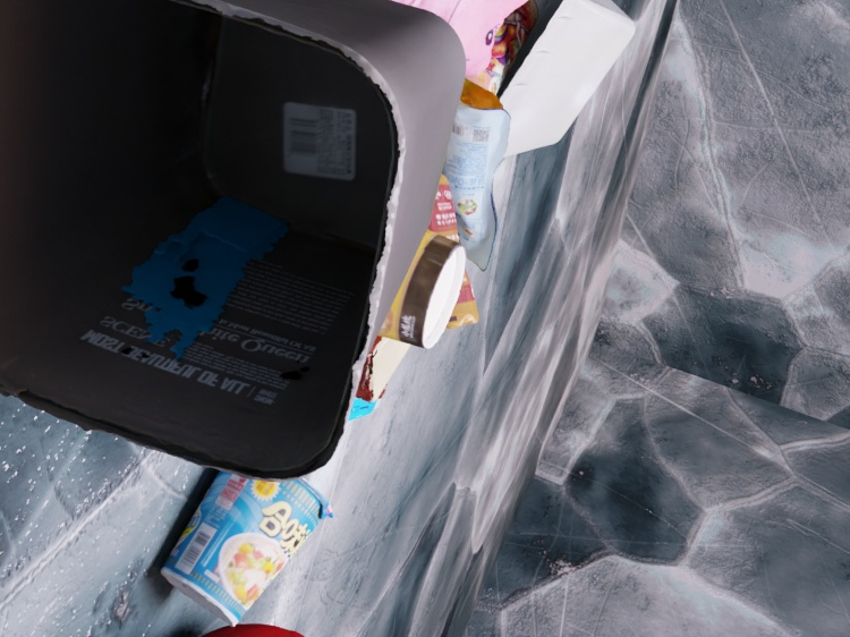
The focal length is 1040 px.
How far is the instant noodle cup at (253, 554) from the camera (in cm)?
79.5
